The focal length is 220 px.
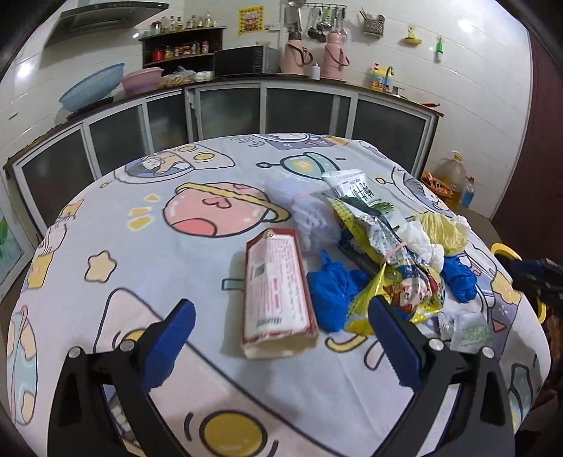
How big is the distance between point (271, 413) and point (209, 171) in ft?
1.290

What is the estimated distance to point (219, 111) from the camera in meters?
1.359

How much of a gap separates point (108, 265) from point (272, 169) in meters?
0.324

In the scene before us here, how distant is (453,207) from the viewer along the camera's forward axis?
55.05 inches

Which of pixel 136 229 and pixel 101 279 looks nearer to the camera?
pixel 101 279

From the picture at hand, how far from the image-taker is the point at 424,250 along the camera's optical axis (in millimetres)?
200

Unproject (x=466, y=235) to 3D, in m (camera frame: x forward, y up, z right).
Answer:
(0.250, 0.006, 0.294)

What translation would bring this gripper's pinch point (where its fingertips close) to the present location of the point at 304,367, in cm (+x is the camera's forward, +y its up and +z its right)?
(1.8, -6.6, 1.8)

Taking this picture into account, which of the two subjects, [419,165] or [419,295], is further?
[419,165]

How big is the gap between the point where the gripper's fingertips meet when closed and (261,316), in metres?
0.025

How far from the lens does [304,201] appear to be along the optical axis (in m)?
0.237

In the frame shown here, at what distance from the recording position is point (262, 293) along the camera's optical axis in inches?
6.24

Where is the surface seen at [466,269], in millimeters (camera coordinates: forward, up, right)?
(206, -39, 243)

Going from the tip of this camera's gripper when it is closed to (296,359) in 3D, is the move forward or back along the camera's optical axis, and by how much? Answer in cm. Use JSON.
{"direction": "forward", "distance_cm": 2.3}

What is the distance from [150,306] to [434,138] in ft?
6.669

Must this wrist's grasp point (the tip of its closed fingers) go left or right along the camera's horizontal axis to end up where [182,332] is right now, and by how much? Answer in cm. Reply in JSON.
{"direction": "left", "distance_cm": 5.0}

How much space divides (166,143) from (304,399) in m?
1.799

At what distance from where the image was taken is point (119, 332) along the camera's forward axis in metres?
0.145

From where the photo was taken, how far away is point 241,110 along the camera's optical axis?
4.262ft

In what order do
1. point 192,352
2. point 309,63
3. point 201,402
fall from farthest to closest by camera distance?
point 309,63, point 192,352, point 201,402

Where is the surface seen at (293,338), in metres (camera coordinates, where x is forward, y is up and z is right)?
(0.134, -0.066, 0.008)

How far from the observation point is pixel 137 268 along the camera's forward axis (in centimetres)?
20.5

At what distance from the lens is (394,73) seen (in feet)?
3.712

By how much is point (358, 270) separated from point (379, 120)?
1204 millimetres

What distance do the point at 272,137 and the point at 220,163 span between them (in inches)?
8.35

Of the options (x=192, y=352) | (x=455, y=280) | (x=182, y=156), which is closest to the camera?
(x=192, y=352)

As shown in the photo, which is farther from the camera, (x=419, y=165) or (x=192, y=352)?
(x=419, y=165)
